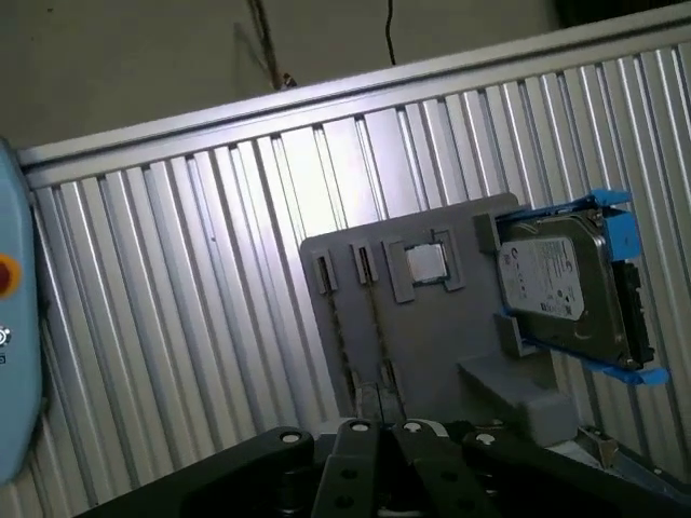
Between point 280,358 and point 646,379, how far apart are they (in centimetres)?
27.5

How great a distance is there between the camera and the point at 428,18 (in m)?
1.06

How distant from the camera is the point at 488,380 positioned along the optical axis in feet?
1.10

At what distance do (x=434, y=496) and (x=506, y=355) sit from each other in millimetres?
348

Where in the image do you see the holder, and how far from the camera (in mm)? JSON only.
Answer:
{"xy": [432, 336], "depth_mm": 390}

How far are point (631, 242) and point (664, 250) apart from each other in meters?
0.22

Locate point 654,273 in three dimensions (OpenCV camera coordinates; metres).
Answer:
(0.302, 0.009, 0.413)

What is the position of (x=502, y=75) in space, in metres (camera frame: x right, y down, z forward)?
(0.146, -0.178, 0.397)

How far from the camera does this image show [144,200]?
378 mm

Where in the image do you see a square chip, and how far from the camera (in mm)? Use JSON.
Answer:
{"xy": [423, 262], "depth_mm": 382}

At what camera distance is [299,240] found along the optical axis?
1.280 feet

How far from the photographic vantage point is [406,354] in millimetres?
389

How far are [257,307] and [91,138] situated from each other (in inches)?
8.20

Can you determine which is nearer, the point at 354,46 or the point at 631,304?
the point at 631,304

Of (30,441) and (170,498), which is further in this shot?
(30,441)

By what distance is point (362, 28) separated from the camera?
1100mm

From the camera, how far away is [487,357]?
389 mm

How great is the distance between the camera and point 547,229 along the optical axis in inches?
11.65

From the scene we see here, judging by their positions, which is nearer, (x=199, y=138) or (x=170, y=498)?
(x=170, y=498)
